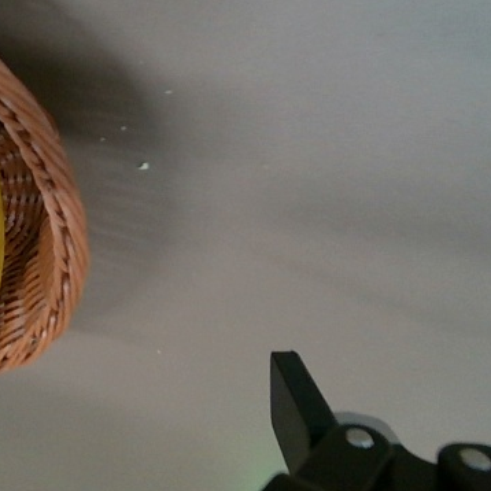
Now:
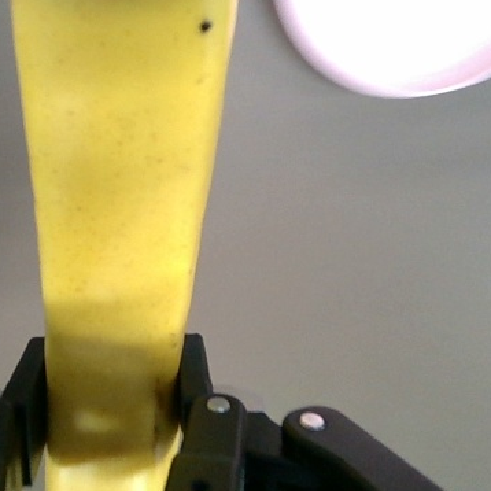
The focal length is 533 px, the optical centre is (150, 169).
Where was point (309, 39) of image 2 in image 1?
out of view
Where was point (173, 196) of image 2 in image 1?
moved
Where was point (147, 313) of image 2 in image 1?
moved
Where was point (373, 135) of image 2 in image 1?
out of view
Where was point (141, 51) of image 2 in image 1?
moved
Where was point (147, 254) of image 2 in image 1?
moved
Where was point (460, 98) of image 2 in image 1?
out of view
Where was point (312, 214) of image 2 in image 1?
out of view
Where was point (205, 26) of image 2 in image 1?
moved
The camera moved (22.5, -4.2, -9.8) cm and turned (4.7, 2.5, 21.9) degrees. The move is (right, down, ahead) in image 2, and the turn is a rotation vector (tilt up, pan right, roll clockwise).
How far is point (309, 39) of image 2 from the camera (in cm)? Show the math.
Match in image 1: out of view, so can't triangulate
Estimated depth ≈ 32.7 cm
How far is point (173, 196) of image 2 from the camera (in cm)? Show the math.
Match in image 1: it moved, so can't triangulate
Estimated depth ≈ 9.8 cm
